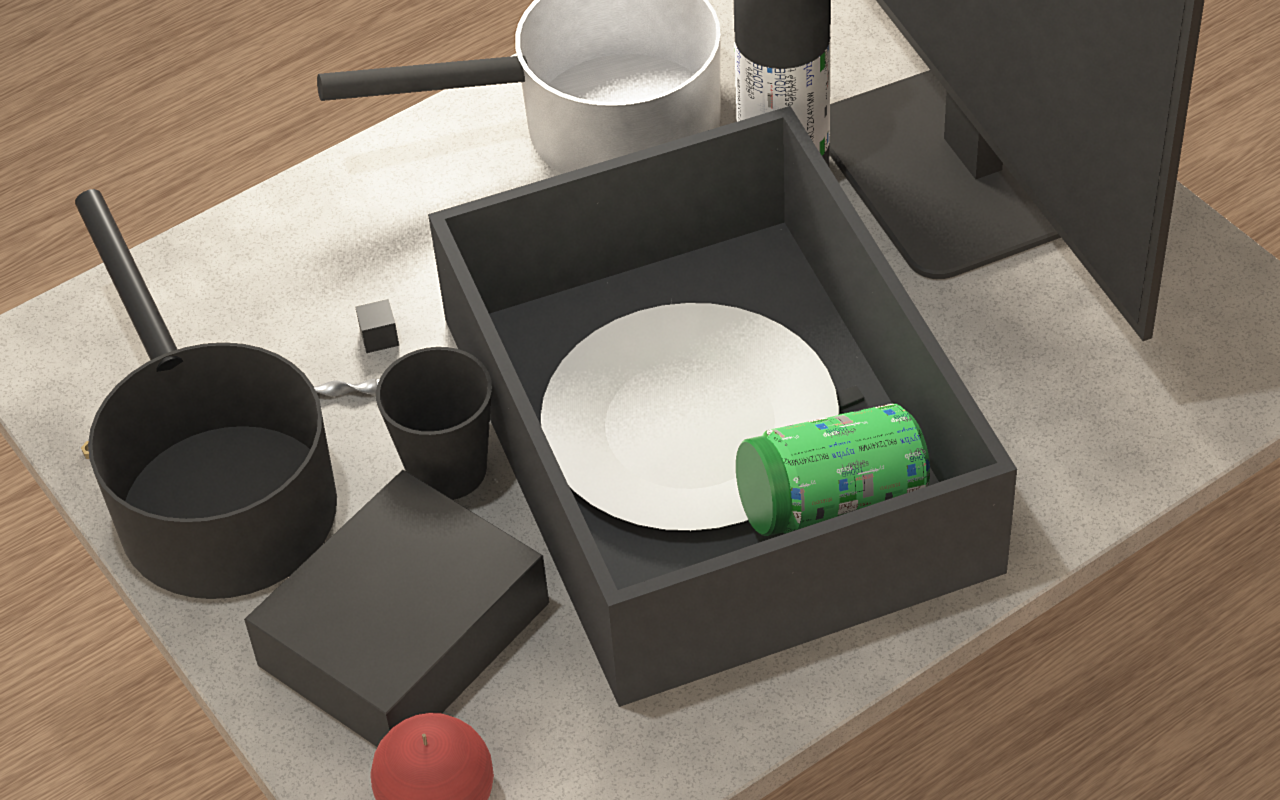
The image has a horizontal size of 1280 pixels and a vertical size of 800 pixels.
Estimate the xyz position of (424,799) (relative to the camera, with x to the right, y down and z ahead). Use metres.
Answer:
(-0.141, 0.262, 1.643)

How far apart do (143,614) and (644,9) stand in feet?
2.280

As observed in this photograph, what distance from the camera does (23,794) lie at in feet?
8.280

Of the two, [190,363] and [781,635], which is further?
[190,363]

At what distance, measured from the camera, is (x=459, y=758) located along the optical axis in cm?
165.2

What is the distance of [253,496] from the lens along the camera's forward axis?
1.891m

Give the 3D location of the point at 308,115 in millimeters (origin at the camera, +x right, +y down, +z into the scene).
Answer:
(-418, -359, 3160)

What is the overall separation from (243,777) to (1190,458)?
42.99 inches

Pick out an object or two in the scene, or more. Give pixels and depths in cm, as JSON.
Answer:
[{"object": "pot", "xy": [206, 450], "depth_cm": 192.3}, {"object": "box", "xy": [398, 609], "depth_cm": 174.8}]

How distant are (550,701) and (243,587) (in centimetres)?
24.8

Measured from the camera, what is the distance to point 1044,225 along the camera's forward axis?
2026mm

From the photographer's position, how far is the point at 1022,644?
2580 mm

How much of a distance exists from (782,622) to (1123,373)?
1.216ft

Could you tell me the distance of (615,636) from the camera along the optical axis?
1.693m

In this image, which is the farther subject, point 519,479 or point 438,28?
point 438,28

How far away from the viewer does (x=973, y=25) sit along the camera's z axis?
1936 mm

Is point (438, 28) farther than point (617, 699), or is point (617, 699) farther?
point (438, 28)

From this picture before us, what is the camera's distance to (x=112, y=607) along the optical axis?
2.671 metres
